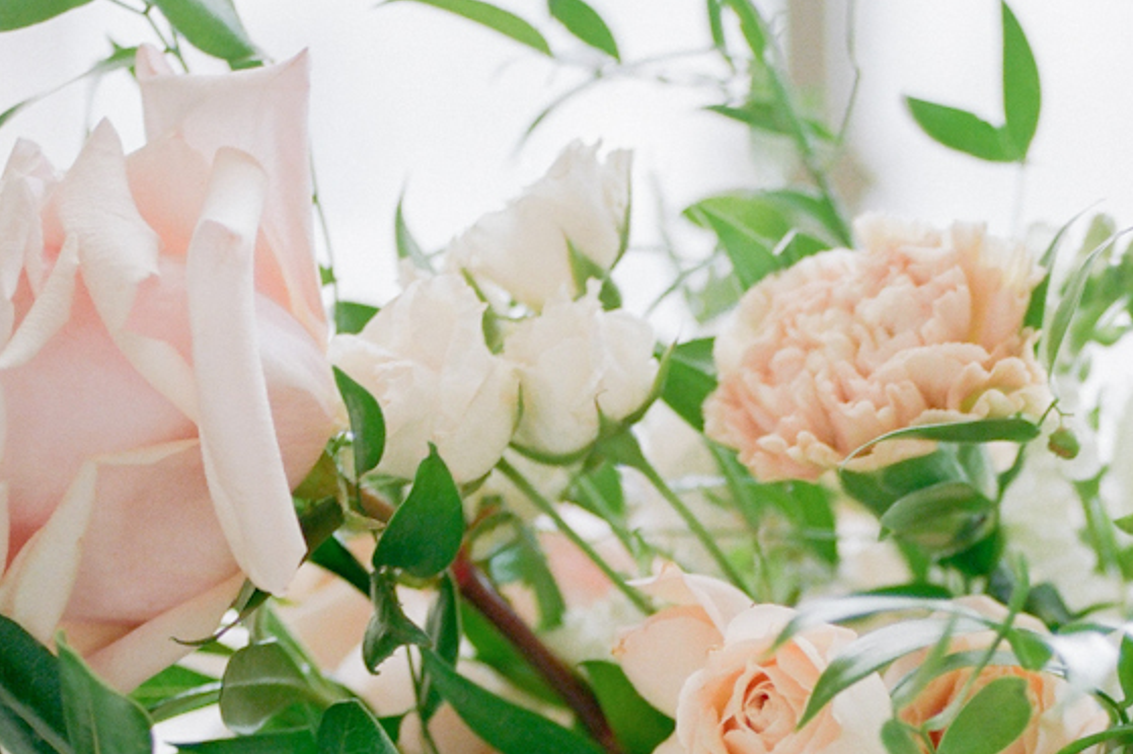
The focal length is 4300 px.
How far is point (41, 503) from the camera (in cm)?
79.4
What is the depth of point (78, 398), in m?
0.789
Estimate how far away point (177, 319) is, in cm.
79.0
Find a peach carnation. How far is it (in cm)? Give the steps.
Location: (876, 351)
Edges: (706, 422), (1034, 282)
Apparent size = √((1034 − 706)² + (422 − 282)²) = 357 px
Actual size ≈ 7.2 cm
Depth = focal length × actual size ÷ apparent size = 4300 × 7.2 ÷ 357 = 86.7 cm
